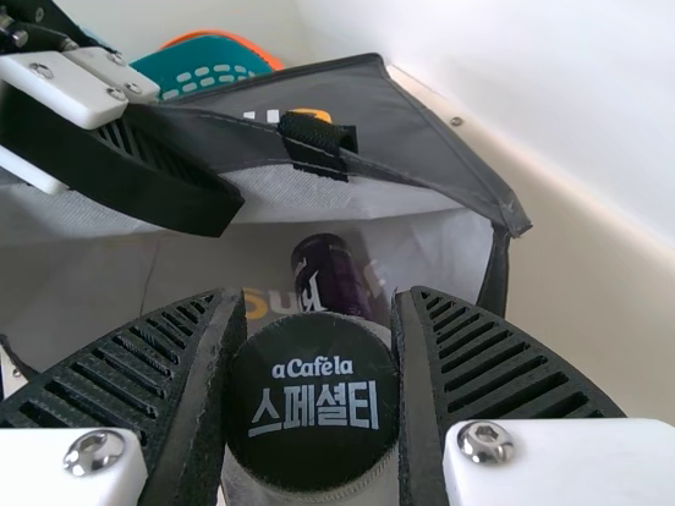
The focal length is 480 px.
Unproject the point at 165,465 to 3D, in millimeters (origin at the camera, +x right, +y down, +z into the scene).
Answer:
(-24, 30, 67)

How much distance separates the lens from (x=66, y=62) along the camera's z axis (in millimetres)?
193

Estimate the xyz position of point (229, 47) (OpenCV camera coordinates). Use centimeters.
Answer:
(-18.1, -34.6, 81.9)

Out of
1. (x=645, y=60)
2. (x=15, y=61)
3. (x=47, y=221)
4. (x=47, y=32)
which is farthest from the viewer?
(x=645, y=60)

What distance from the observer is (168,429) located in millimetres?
74

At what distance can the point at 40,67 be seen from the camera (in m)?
0.173

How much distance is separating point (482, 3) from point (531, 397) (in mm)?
476

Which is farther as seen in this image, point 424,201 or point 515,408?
point 424,201

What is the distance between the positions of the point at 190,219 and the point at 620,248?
38.5 centimetres

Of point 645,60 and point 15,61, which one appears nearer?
point 15,61

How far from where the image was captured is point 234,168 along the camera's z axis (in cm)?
22.3

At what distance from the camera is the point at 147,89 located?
0.227 metres

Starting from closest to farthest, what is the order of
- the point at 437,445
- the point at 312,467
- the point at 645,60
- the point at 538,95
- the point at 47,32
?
1. the point at 437,445
2. the point at 312,467
3. the point at 47,32
4. the point at 645,60
5. the point at 538,95

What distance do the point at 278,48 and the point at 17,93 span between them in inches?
32.16

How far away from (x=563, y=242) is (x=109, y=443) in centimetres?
45.1

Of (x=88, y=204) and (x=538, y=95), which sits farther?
(x=538, y=95)

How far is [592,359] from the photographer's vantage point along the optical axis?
369 mm

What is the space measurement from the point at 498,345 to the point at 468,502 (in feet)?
0.131

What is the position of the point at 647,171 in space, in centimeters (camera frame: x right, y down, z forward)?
(26.0, -6.8, 39.3)

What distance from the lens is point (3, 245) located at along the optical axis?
0.794 feet

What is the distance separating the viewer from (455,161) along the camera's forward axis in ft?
0.789

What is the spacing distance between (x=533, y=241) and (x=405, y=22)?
1.064 ft

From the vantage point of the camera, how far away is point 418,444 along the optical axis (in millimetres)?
69
